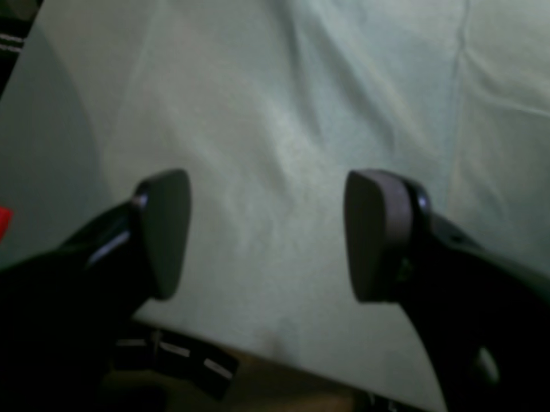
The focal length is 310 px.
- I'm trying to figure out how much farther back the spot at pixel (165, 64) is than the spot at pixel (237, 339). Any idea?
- Roughly 0.045 m
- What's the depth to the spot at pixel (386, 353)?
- Roughly 0.199 m
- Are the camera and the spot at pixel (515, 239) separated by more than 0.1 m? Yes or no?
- Yes
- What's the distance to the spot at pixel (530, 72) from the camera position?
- Roughly 0.224 m
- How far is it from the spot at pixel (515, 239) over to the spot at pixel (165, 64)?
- Roughly 0.287 m
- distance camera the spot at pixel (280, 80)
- Roughly 0.241 m
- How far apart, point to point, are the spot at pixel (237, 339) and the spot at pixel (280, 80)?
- Roughly 0.192 m
